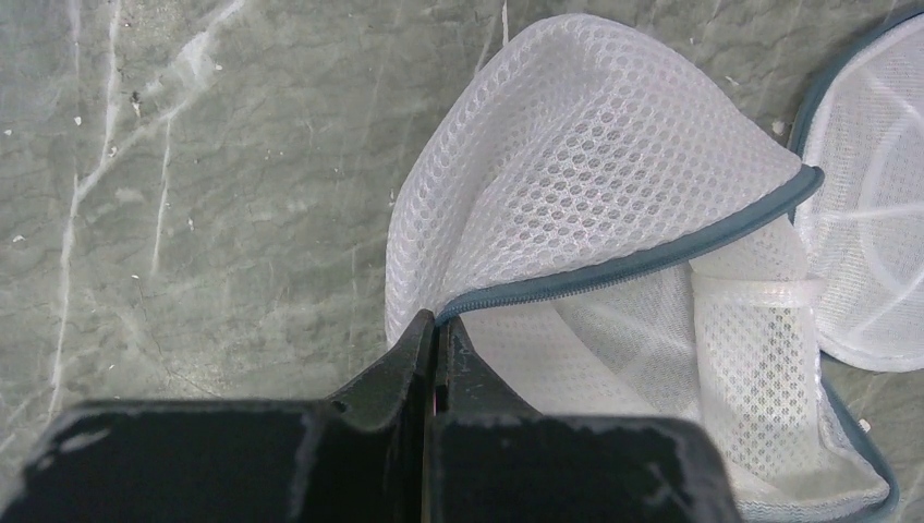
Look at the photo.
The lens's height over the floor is 0.187 m.
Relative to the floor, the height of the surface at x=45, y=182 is 0.000 m.
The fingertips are 0.044 m off the floor.
